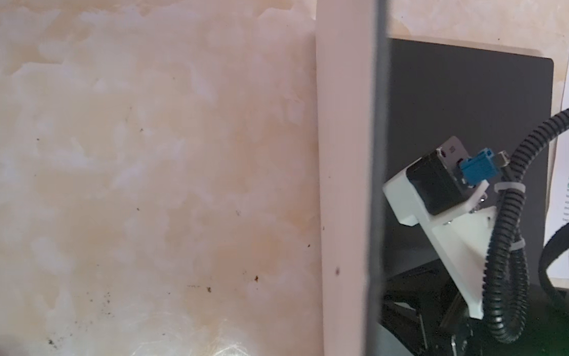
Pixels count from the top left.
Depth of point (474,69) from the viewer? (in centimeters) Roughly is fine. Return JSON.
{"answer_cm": 31}
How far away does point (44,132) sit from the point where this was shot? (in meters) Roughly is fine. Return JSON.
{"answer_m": 0.23}
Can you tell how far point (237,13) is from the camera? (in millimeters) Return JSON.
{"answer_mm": 256}
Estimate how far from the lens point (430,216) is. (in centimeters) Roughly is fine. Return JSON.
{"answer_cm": 19}
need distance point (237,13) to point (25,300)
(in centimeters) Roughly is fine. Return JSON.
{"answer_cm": 22}
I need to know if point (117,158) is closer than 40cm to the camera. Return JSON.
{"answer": true}
